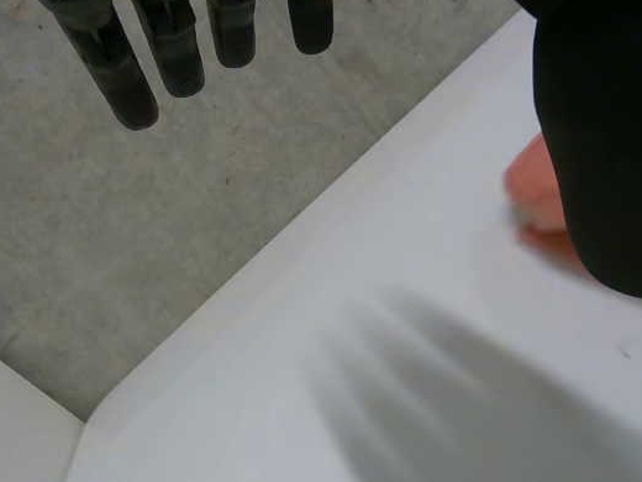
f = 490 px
> The spot at pixel (x=369, y=270): how much farther than the spot at pixel (x=575, y=418)?
A) 20.8 centimetres
B) 10.2 centimetres
A)
> The spot at pixel (x=282, y=371): how much farther than the spot at pixel (x=595, y=312)?
A) 8.9 centimetres
B) 15.1 centimetres
B)
> The spot at pixel (x=248, y=98): how much farther than the spot at pixel (x=601, y=391)?
A) 70.6 centimetres
B) 45.5 centimetres
B)
> Depth estimate for the spot at pixel (x=303, y=320), please.
A) 87.2 centimetres
B) 18.2 centimetres
C) 39.9 centimetres
C)
> Not the pixel distance, the real one: how far is the spot at pixel (x=595, y=312) from the spot at pixel (x=369, y=270)?
A) 12.6 centimetres
B) 19.6 centimetres
B)
